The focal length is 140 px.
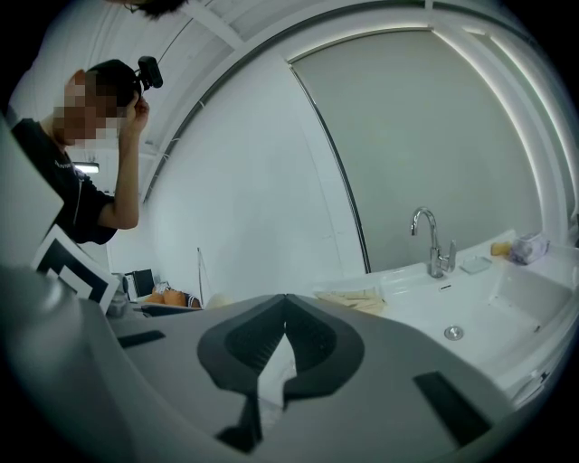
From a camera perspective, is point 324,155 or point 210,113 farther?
point 210,113

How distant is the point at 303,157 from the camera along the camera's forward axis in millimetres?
616

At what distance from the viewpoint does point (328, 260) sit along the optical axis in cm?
58.1

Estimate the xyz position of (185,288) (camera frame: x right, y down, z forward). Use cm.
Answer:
(-126.9, 73.9, 135.6)

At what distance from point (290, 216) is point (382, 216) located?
1.561 ft

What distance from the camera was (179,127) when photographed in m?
1.290

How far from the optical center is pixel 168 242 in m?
1.571

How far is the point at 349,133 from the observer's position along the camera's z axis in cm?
66.1

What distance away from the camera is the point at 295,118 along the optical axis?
2.053 ft

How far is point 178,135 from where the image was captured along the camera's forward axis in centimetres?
142.5

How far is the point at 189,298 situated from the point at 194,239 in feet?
2.348

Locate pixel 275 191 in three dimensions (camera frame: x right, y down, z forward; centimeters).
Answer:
(-6.9, -19.5, 69.6)

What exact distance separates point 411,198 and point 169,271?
2805 mm

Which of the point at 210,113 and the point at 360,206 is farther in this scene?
the point at 210,113

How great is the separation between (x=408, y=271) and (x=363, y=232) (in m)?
0.308

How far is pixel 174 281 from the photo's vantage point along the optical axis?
156.8 centimetres

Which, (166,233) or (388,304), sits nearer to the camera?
(388,304)

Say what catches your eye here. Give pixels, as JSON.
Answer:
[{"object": "person", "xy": [78, 194]}]
